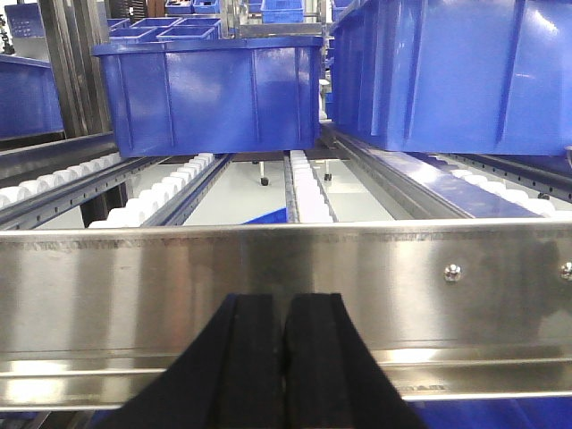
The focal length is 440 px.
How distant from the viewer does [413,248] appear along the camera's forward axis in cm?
21.9

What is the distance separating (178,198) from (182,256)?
251 millimetres

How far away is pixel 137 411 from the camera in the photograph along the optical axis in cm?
6.6

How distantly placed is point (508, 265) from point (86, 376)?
22.6 cm

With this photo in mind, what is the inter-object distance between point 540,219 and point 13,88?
0.981 metres

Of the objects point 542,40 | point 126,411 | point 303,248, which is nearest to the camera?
point 126,411

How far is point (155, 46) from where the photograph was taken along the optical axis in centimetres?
65.9

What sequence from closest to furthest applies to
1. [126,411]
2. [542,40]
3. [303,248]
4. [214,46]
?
[126,411] < [303,248] < [542,40] < [214,46]

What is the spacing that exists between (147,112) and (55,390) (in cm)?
52.2

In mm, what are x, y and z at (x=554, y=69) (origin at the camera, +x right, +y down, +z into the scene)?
(286, -128, 454)

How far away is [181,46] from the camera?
653 millimetres

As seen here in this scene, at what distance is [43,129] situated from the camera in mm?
988

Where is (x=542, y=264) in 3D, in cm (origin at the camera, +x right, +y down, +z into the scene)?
(13.2, 3.5, 22.0)

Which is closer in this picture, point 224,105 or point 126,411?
point 126,411

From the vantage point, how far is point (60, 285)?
0.228 m

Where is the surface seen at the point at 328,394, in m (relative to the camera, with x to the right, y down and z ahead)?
(0.009, 0.033, 0.074)

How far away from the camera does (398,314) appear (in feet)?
0.749

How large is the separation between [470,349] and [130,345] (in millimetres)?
178

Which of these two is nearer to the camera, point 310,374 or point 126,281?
point 310,374

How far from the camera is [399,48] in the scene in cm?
45.9

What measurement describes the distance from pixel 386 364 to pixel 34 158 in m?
0.593

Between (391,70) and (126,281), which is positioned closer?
(126,281)

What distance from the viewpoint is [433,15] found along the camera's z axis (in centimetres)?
44.5
